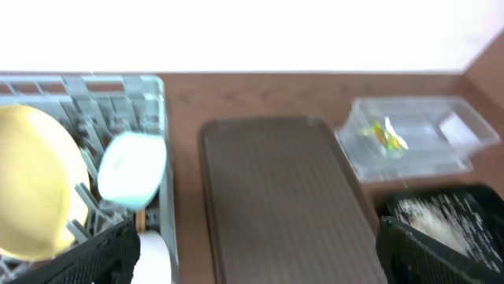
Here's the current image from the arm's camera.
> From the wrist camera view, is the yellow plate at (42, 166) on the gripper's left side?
yes
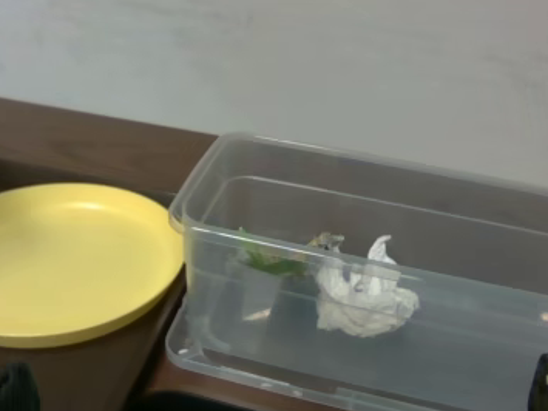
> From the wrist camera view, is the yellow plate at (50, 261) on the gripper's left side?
yes
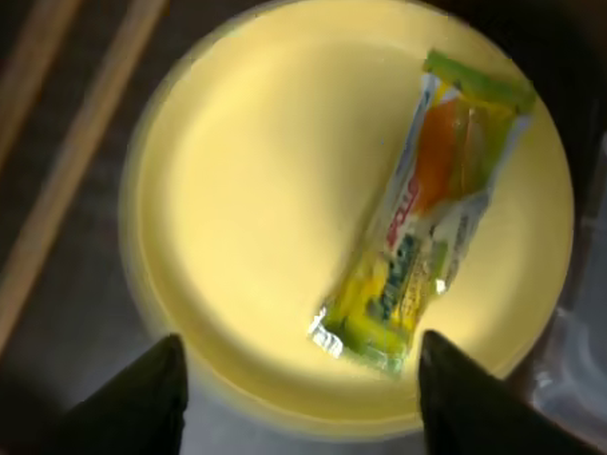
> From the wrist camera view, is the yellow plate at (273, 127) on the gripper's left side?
yes
